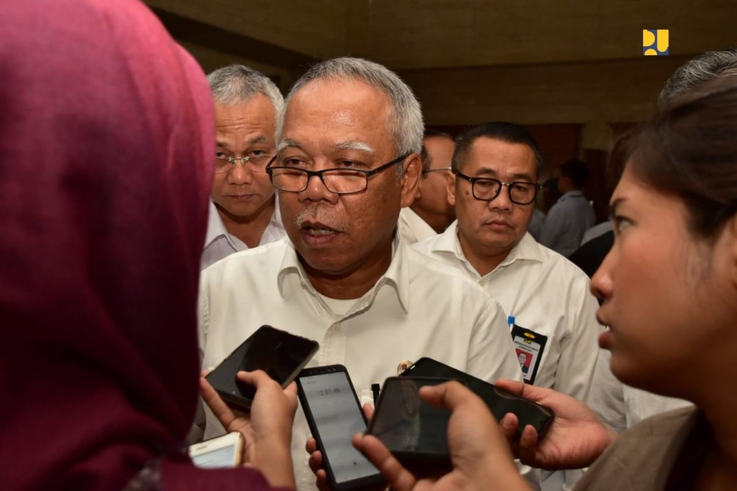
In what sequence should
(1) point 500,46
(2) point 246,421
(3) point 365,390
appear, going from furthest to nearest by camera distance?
(1) point 500,46
(3) point 365,390
(2) point 246,421

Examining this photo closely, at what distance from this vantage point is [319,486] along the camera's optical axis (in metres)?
1.45

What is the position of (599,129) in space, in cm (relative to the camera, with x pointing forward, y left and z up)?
(884, -306, 154)

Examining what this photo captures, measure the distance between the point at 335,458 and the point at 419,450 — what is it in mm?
298

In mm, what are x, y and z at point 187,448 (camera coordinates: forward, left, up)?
(834, 226, -254)

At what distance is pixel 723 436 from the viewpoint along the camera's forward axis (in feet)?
3.86

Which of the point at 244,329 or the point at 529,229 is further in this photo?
the point at 529,229

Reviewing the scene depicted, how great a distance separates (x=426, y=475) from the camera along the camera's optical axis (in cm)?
123

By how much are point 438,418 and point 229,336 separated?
34.6 inches

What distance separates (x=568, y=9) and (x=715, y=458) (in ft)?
26.3

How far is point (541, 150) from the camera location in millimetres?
9297

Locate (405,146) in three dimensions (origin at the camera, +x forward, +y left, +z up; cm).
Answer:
(201, -11, 30)

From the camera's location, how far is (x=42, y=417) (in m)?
0.70

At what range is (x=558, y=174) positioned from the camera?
9242 millimetres

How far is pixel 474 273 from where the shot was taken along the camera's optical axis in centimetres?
316

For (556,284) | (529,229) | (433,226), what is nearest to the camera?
(556,284)

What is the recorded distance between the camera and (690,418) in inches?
51.2

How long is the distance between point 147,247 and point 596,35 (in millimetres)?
8521

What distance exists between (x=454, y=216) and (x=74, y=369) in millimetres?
4432

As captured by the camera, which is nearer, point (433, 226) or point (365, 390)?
point (365, 390)

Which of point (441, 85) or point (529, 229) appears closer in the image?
point (529, 229)

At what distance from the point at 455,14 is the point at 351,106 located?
7741mm

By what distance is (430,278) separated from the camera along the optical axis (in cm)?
204
